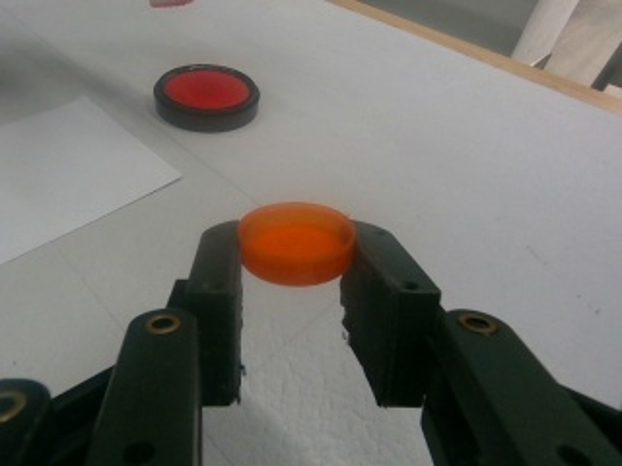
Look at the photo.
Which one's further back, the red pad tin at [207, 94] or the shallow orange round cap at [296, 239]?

The red pad tin.

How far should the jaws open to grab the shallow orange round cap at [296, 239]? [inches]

Approximately 0.9 in.

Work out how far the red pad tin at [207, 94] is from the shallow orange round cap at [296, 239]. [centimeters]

Approximately 21.0 cm.

